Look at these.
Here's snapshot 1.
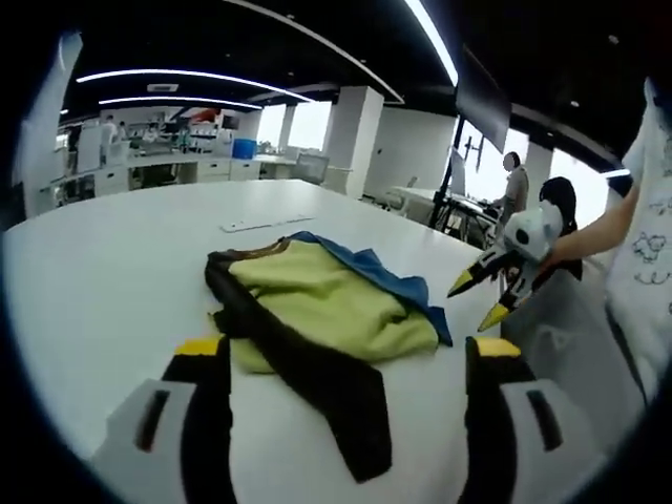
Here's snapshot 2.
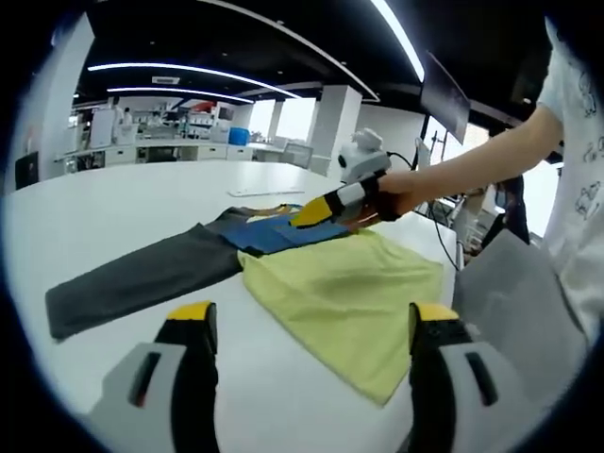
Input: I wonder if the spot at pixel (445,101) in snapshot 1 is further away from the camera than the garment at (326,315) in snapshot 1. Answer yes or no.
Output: yes
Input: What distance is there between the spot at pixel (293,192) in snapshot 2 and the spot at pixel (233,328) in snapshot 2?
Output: The distance is about 58 cm.
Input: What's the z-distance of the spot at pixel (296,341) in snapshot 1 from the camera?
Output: It's 22 cm away.
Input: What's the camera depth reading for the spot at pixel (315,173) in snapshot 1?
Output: The spot at pixel (315,173) in snapshot 1 sits about 278 cm away.
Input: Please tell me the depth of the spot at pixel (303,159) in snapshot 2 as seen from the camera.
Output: The spot at pixel (303,159) in snapshot 2 sits about 292 cm away.
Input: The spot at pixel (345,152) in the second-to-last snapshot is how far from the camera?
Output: The spot at pixel (345,152) in the second-to-last snapshot sits about 427 cm away.
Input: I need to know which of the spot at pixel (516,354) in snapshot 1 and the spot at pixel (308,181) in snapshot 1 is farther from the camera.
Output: Probably the spot at pixel (308,181) in snapshot 1.
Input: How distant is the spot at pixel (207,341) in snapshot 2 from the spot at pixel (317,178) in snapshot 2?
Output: Around 106 cm, point to point.
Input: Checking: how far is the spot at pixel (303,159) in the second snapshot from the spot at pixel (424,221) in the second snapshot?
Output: Just about 242 cm.
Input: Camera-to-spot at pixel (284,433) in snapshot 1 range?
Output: It's about 13 cm away.
